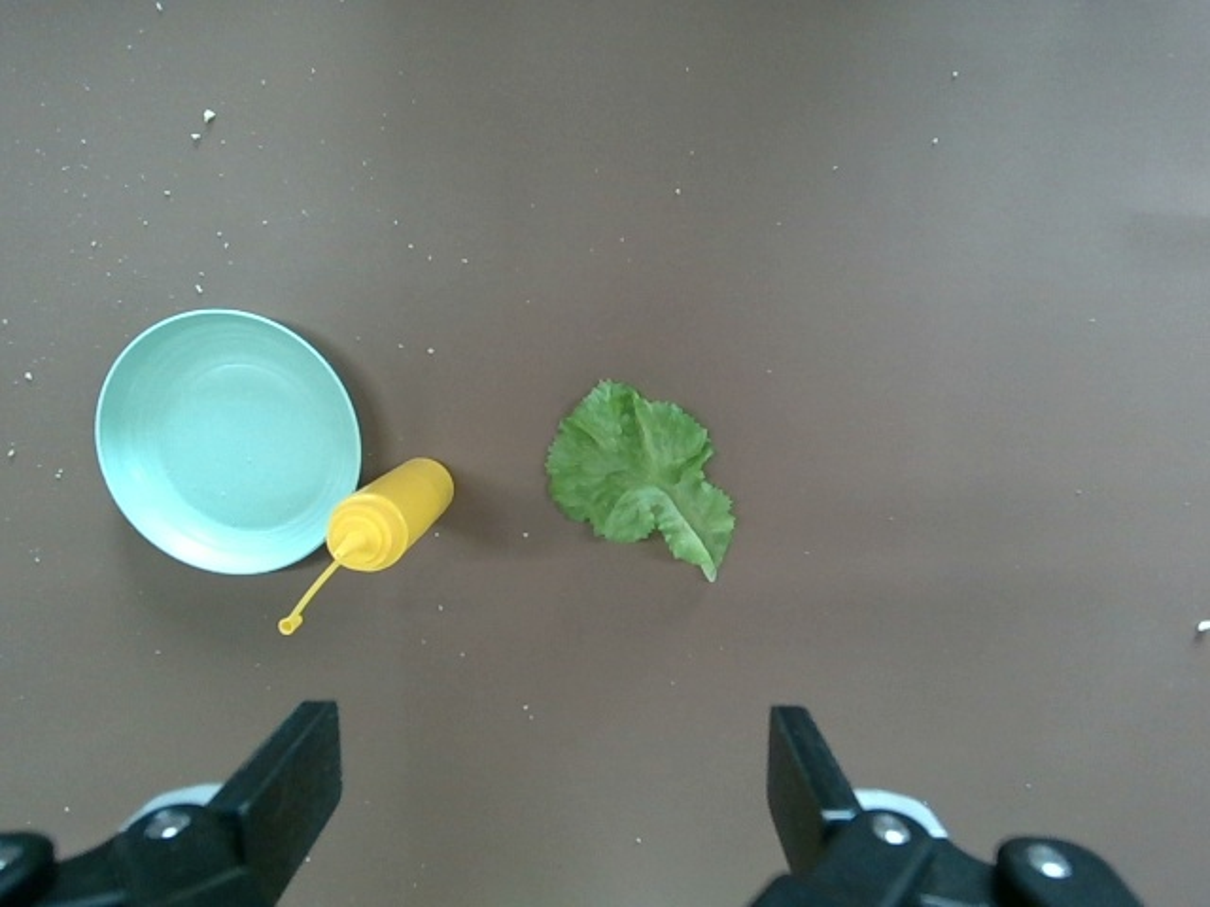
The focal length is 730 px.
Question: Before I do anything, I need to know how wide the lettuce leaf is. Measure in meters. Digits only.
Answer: 0.143

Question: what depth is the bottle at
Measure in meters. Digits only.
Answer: 0.418

